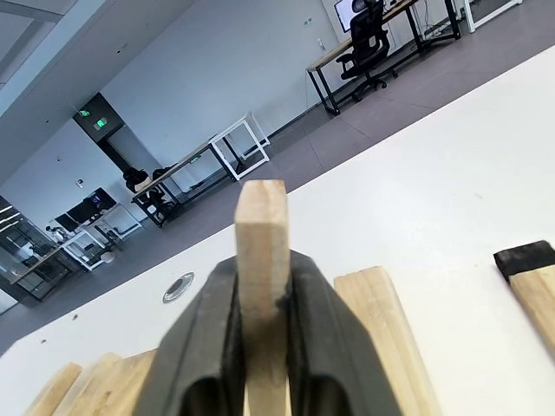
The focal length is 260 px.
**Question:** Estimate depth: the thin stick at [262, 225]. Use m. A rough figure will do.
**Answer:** About 0.06 m

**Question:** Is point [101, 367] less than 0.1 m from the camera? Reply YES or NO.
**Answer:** NO

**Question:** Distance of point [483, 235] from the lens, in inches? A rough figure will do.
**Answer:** About 7 in

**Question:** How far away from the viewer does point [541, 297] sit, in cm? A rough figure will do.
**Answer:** About 13 cm

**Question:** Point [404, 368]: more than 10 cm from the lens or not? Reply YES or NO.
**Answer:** YES

